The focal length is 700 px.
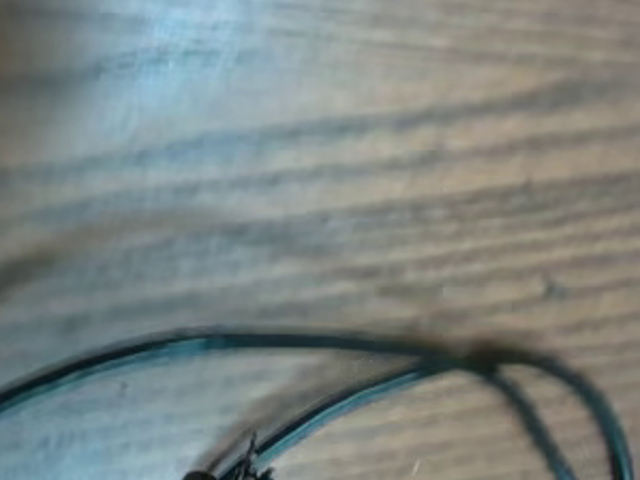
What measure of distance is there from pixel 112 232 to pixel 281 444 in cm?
7.0

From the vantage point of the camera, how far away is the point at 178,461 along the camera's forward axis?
6.51 inches

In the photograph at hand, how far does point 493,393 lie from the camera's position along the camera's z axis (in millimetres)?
196

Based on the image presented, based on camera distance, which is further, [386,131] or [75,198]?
[386,131]

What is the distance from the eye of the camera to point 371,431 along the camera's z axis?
184 millimetres

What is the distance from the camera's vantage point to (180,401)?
161 mm

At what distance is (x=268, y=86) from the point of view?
0.492 ft

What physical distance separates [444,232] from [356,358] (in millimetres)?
38

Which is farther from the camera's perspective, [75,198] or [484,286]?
[484,286]

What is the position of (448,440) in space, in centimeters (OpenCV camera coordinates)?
(3.5, 5.5, 19.5)

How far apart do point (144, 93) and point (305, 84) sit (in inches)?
1.38

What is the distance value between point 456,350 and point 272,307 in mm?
54

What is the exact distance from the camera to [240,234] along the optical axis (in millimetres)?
156

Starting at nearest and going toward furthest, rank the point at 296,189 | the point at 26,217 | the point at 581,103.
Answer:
the point at 26,217 < the point at 296,189 < the point at 581,103

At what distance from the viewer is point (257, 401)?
169 mm

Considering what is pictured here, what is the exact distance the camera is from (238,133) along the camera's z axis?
0.493 ft

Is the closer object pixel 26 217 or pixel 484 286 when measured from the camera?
pixel 26 217

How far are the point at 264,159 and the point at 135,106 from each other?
0.030 m

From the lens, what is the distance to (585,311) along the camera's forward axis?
0.200 metres

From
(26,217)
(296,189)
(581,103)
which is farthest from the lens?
(581,103)

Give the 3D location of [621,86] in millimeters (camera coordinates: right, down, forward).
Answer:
(75, -38, 185)

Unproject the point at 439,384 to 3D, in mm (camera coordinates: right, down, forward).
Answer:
(31, 39, 189)

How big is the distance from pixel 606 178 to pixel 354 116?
75mm
